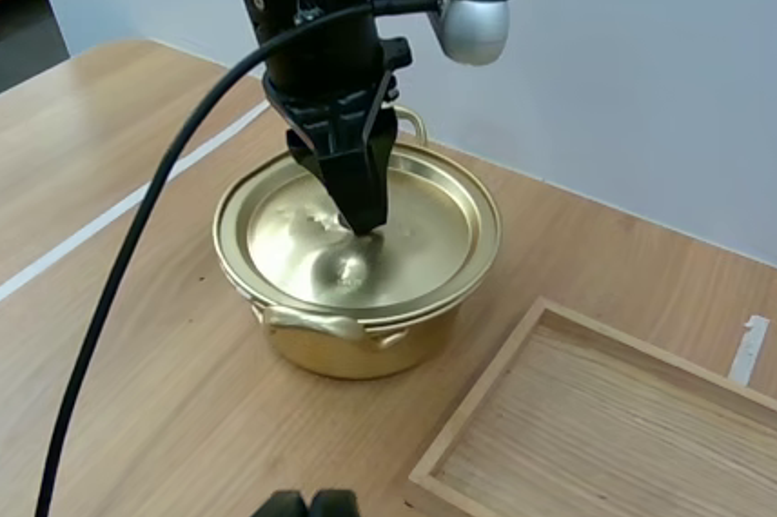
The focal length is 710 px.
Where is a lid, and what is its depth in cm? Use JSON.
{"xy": [287, 251], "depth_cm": 40.4}
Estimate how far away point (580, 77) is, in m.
0.500
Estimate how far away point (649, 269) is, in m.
0.506
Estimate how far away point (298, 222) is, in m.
0.418
